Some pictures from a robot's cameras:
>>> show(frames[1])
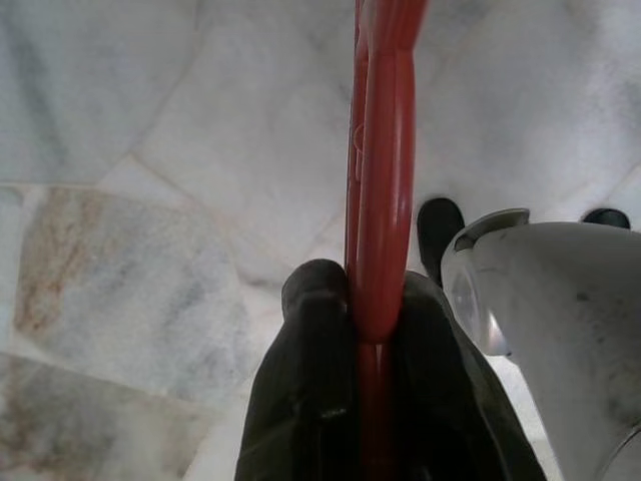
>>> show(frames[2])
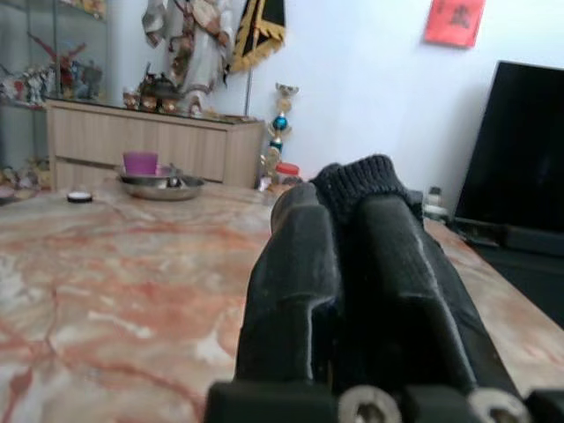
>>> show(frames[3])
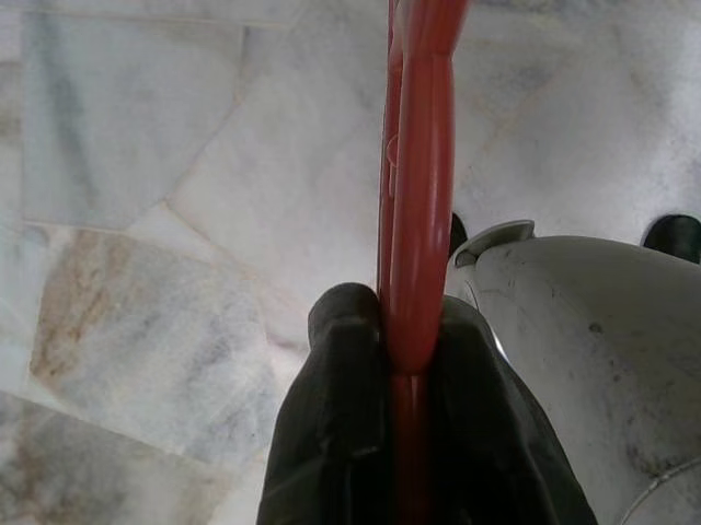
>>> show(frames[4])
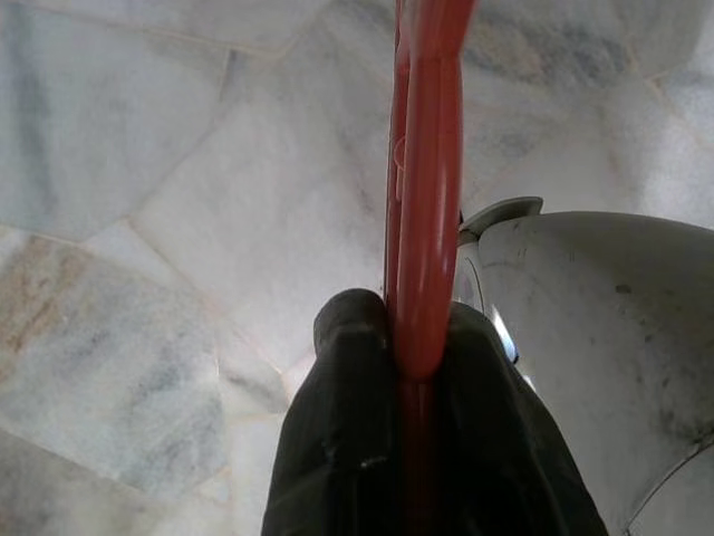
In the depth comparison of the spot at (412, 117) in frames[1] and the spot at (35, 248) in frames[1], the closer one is the spot at (412, 117) in frames[1].
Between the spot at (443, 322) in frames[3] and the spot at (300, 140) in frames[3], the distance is 60.7 centimeters.
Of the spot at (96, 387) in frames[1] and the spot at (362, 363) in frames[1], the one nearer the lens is the spot at (362, 363) in frames[1].
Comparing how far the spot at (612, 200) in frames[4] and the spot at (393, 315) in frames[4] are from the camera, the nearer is the spot at (393, 315) in frames[4].
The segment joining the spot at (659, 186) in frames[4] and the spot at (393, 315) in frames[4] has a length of 67.3 centimeters.
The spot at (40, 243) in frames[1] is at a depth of 70.4 centimeters.
